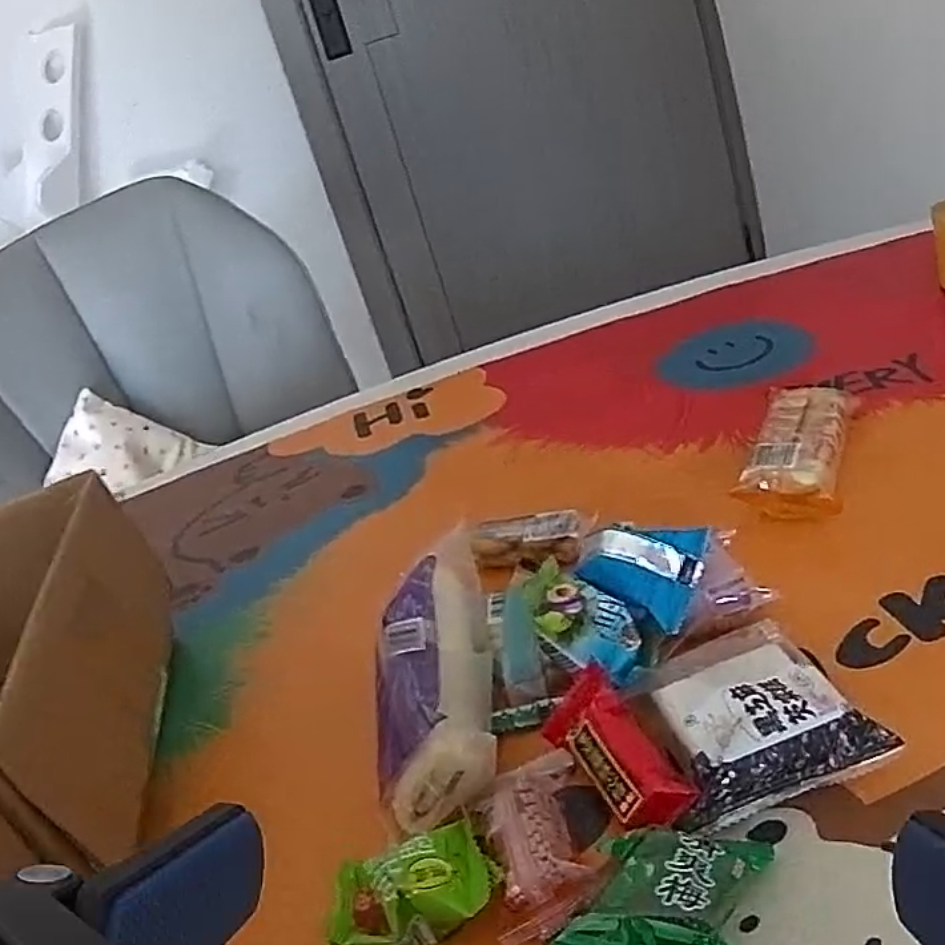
Query: From what you can see, is the lone cracker pack narrow enough to fit between fingers opened to 3 inches?
Result: yep
Query: Imagine someone sliding the red packet over to the long purple roll. Right or left, in the image?
Result: left
Query: To reach the black-and-white bag at pixel x=764, y=731, which way would the red packet need to slide across the image, right or left?
Result: right
Query: In this wrist-camera shot, is the lone cracker pack to the right or the left of the long purple roll?
Result: right
Query: Should the black-and-white bag at pixel x=764, y=731 go down or up in the frame in order to reach the lone cracker pack?
Result: up
